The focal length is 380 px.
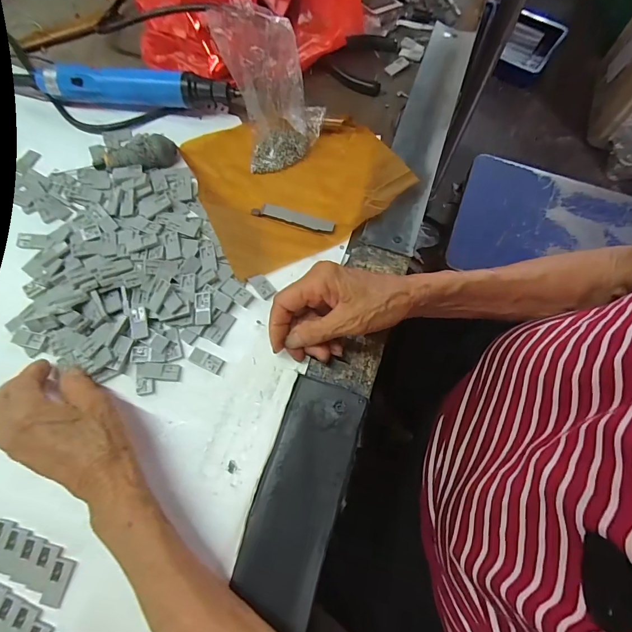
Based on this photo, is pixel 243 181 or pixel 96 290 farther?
pixel 243 181

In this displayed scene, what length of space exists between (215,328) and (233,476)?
0.393 ft

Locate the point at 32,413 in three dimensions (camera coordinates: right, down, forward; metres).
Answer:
(-0.181, 0.062, 0.240)

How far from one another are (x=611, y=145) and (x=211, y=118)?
1.44 m

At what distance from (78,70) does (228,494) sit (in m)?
0.46

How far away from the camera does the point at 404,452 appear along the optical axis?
1.433 feet

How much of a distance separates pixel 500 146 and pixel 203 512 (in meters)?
1.54

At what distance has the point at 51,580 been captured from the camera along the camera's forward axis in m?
0.26

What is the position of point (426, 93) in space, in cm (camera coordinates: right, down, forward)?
(12.6, -25.4, 43.2)

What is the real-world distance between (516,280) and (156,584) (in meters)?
0.33

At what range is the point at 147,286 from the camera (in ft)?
1.08

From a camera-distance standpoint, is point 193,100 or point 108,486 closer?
point 108,486

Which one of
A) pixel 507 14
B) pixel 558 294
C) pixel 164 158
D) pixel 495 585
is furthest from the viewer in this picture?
pixel 507 14

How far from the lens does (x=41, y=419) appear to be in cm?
24.0

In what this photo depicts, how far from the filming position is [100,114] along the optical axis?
0.44 m

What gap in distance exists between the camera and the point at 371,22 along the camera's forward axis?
45.8 cm

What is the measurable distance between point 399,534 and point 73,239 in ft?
1.41

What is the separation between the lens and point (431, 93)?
43.5cm

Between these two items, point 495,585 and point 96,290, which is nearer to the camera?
point 495,585

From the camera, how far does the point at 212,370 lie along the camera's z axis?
317mm

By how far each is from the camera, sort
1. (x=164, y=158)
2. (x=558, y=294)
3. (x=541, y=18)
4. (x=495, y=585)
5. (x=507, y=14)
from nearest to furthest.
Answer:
1. (x=495, y=585)
2. (x=558, y=294)
3. (x=164, y=158)
4. (x=507, y=14)
5. (x=541, y=18)

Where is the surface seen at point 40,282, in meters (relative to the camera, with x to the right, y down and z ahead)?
(-0.246, -0.030, 0.338)

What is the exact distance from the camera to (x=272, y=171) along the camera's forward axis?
396 mm
